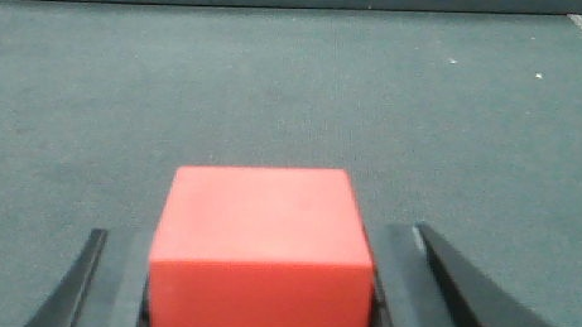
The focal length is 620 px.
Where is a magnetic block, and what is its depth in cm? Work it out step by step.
Position in the image: (261, 302)
Endpoints: (148, 294), (373, 294)
Size in the image = 373 - 148 = 225 px
Real size ≈ 3.3 cm
Depth = focal length * real size / size in the image = 620 * 3.3 / 225 = 9.1 cm
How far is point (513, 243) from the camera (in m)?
0.46
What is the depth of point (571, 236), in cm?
46.6
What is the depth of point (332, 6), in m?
0.90
